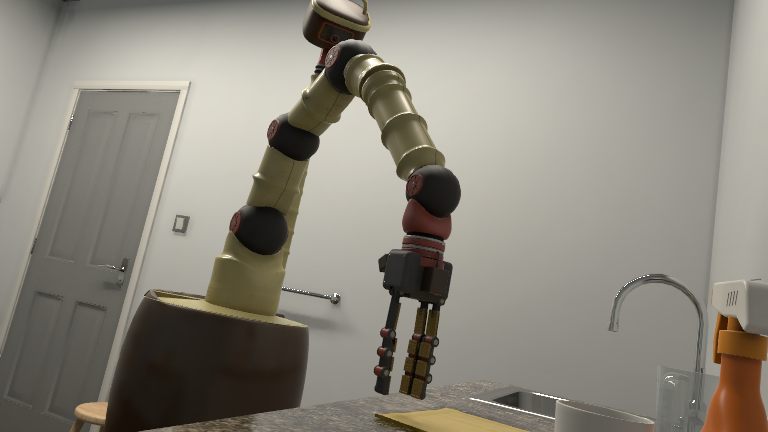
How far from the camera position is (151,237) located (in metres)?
2.802

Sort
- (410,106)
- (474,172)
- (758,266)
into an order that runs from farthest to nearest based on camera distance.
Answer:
(474,172) > (758,266) > (410,106)

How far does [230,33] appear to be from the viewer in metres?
2.922

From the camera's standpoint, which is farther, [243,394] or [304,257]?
[304,257]

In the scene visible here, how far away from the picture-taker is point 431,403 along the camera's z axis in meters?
1.016

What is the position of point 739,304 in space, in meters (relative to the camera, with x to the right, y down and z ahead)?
(0.274, 0.068, 0.428)

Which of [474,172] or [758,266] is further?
[474,172]

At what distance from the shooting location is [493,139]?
2223 mm

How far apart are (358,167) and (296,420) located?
182.8 cm

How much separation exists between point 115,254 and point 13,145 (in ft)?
3.818

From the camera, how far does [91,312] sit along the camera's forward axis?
2852 millimetres

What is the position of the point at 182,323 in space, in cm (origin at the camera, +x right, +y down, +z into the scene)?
(-38.9, 20.8, 107.4)

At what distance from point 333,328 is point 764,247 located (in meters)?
1.587

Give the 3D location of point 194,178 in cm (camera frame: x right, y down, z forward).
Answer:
(-94.9, -18.8, 278.4)

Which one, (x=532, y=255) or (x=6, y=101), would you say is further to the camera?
(x=6, y=101)

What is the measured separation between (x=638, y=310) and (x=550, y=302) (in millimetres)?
288

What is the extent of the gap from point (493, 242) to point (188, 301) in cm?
127.0

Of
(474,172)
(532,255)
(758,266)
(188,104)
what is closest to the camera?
(758,266)

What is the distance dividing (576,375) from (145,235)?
2116mm

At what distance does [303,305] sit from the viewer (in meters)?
2.379

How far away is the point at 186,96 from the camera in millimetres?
2927

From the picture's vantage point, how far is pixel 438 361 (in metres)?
2.101

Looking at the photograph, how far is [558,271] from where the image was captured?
6.594 feet
